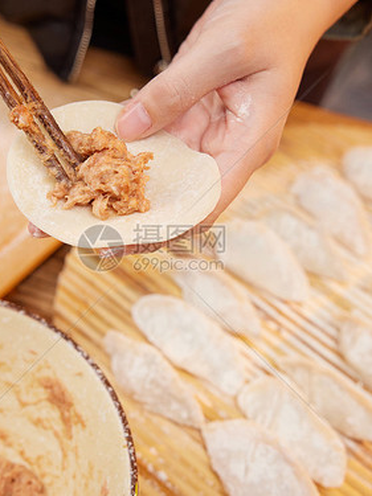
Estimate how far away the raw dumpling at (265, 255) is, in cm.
44.2
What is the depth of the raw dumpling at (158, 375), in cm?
38.7
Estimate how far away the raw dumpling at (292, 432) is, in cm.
38.0
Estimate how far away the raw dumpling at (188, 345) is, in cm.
40.7
